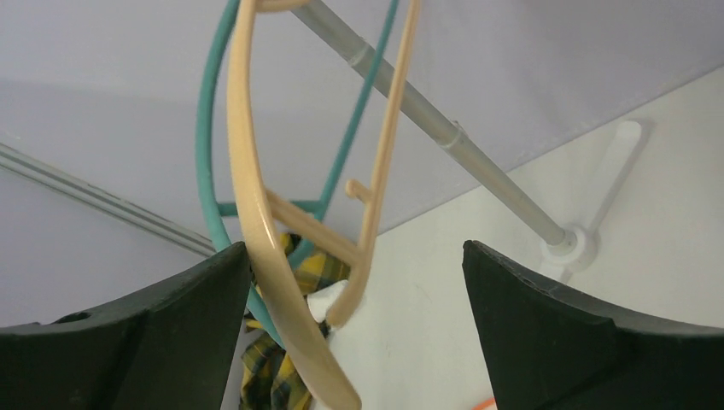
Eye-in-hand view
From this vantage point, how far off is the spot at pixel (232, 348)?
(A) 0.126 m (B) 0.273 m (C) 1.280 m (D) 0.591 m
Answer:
A
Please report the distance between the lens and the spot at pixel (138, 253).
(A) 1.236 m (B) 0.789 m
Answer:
B
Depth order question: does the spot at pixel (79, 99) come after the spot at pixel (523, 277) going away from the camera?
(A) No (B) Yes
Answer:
B
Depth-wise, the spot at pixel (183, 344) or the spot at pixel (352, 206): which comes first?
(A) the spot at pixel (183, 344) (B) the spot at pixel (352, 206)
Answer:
A
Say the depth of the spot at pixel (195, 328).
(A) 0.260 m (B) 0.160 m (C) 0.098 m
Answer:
C
